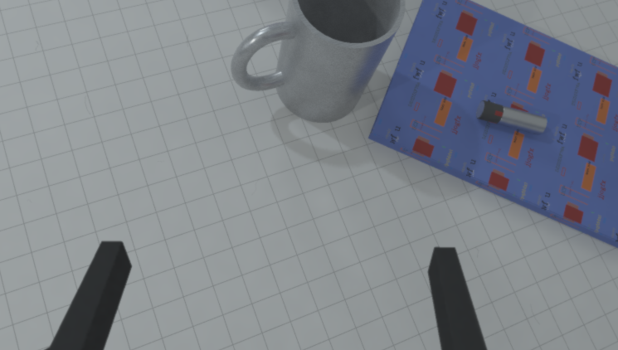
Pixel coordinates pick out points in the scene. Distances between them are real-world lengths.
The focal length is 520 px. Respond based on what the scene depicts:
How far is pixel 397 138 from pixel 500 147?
0.264 feet

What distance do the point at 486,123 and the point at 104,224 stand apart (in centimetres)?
28.2

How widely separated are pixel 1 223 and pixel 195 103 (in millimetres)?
146

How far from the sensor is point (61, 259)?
326mm

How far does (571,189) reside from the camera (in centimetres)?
38.6

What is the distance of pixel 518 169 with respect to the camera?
1.261ft

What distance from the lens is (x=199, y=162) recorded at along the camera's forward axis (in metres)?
0.359

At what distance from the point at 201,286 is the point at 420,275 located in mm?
149

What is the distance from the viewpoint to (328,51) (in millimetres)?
292

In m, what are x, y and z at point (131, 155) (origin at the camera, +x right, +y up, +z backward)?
(-0.121, 0.013, -0.353)

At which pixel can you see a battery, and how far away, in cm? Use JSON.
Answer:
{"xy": [511, 118], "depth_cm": 38.2}

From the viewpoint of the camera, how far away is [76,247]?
330 mm

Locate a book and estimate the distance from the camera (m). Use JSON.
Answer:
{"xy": [534, 76], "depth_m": 0.413}

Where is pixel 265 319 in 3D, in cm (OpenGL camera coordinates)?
(-2.8, -9.4, -33.3)

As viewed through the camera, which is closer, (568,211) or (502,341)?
(502,341)

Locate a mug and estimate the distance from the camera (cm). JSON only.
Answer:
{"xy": [318, 60], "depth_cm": 30.5}

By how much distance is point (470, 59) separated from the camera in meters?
0.408

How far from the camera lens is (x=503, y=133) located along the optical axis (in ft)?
1.286
